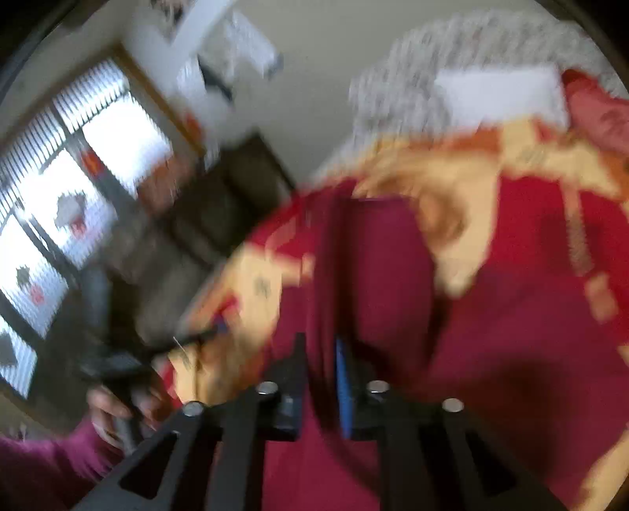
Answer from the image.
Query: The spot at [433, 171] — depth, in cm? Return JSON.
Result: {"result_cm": 31.6}
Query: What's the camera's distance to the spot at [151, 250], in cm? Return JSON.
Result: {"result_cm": 195.2}
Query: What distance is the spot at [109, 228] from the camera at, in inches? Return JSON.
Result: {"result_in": 61.9}
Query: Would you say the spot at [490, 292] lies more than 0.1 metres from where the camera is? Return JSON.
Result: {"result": true}
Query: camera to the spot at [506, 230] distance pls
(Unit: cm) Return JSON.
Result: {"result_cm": 23.1}
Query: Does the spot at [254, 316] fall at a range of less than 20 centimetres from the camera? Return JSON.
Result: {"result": false}
